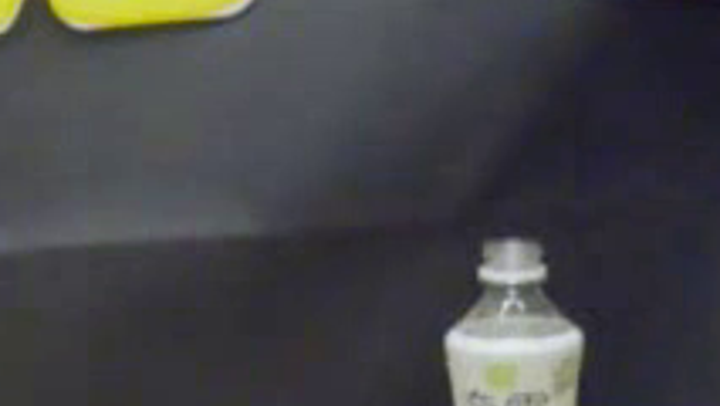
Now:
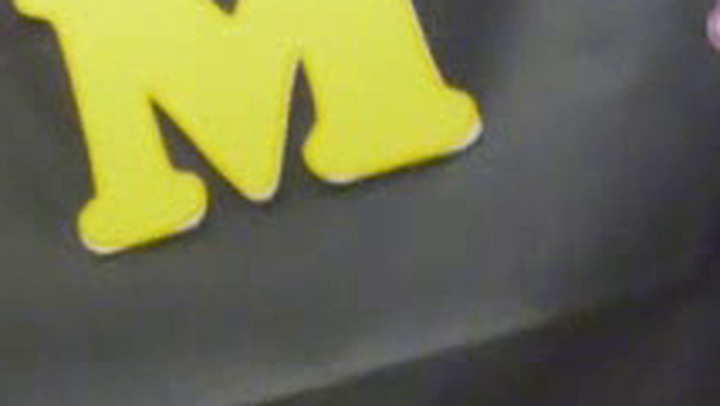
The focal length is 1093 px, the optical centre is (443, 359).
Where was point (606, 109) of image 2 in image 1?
[403, 6]
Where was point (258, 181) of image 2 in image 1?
out of view
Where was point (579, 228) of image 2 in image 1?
[319, 136]
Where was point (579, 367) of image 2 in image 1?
[277, 293]
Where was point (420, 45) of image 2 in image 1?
out of view
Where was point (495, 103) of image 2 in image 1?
out of view
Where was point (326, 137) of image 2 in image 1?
out of view
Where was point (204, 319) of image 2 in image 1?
out of view
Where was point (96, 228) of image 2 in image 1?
out of view
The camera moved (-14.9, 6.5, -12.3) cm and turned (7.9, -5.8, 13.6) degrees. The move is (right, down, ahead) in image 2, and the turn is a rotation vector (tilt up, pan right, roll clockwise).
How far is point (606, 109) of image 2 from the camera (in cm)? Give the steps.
Same point in image 1: (403, 6)
Lens distortion: too large to triangulate
Depth ≈ 88.0 cm
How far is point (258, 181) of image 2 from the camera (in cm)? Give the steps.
Same point in image 1: out of view, so can't triangulate
Depth ≈ 89.6 cm
